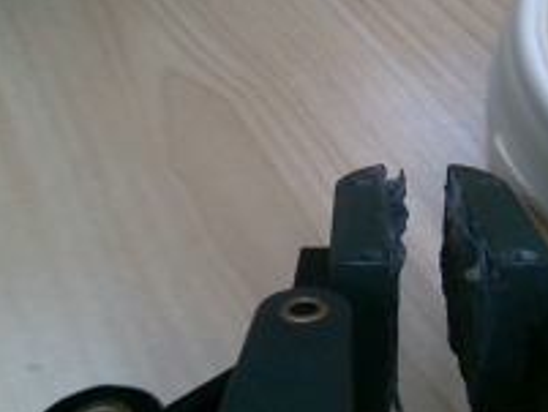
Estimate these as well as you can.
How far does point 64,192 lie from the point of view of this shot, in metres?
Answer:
Roughly 0.17m
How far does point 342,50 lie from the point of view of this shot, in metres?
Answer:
Roughly 0.17m
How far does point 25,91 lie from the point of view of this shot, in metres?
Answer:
Roughly 0.20m
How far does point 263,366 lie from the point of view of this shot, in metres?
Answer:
Roughly 0.06m
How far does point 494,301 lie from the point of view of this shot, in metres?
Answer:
Roughly 0.07m
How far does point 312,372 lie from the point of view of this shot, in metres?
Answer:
Roughly 0.06m
